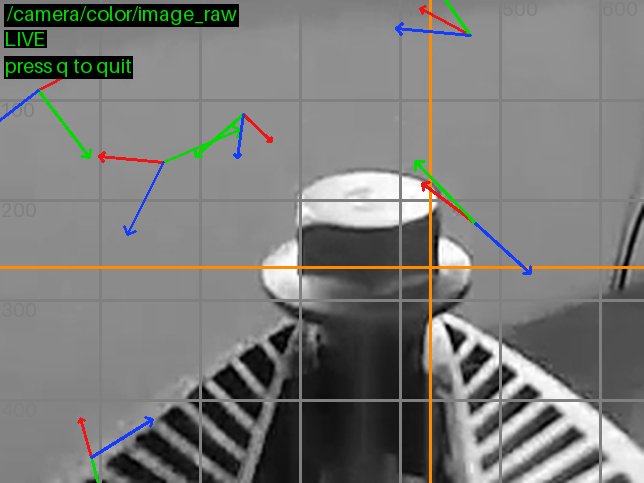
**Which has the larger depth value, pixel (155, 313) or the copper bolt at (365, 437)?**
pixel (155, 313)

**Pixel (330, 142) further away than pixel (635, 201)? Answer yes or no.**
No.

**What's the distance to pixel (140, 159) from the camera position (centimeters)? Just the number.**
49.7

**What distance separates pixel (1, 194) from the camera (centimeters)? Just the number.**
46.3

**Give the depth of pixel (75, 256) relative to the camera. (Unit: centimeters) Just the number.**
49.7

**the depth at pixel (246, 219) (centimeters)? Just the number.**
54.5

